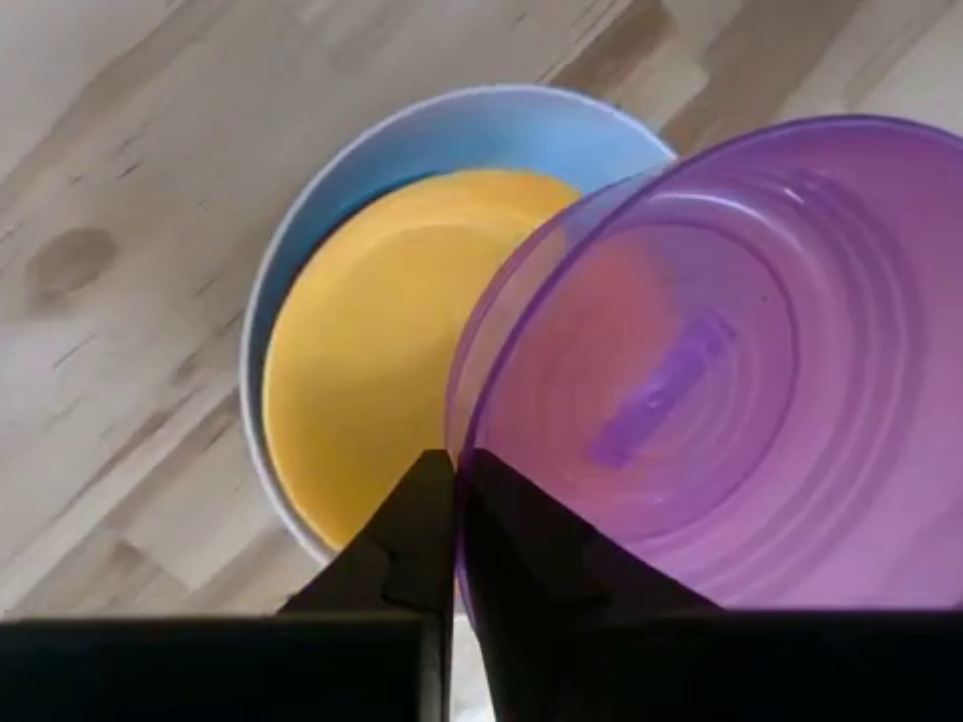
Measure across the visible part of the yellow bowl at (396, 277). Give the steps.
Actual span ≈ 10.5 cm
Edges: (293, 503), (472, 172)
Span in pixels = √((472 - 293)² + (503 - 172)²) = 376 px
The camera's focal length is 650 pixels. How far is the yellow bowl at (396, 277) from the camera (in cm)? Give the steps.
Distance = focal length · actual span / span in pixels = 650 · 10.5 / 376 = 18.2 cm
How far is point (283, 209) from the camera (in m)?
0.227
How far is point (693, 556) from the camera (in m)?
0.155
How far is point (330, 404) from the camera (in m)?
0.178
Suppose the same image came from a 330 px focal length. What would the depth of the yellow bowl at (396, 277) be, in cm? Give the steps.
Distance = focal length · actual span / span in pixels = 330 · 10.5 / 376 = 9.2 cm
